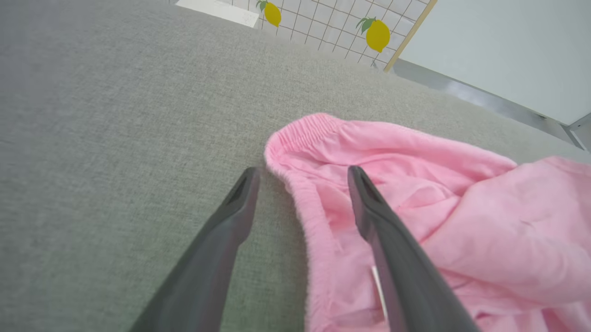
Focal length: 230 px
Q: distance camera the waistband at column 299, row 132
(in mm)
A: Roughly 146 mm from the viewpoint.
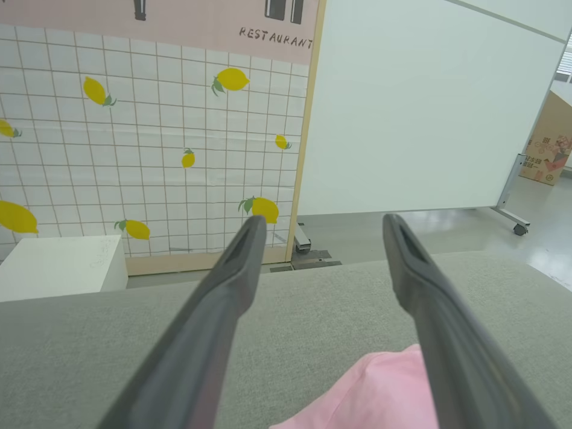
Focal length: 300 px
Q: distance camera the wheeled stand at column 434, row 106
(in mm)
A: Roughly 1010 mm from the viewpoint.
